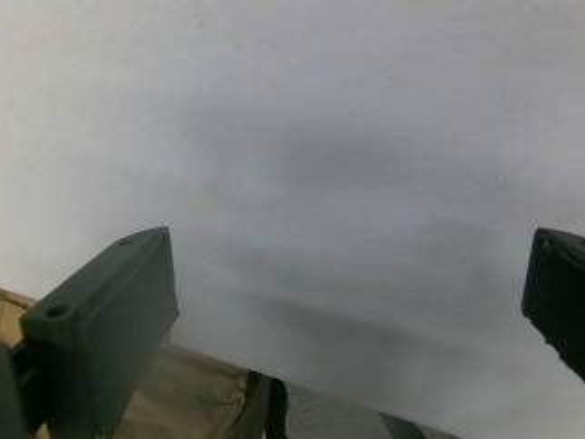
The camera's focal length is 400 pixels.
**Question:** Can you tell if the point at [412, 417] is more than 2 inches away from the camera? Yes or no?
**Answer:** Yes

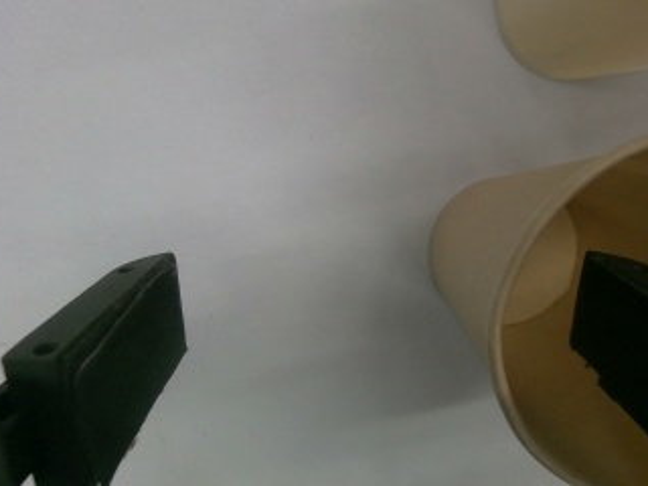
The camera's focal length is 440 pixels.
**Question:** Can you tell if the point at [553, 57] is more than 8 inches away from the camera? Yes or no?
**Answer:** No

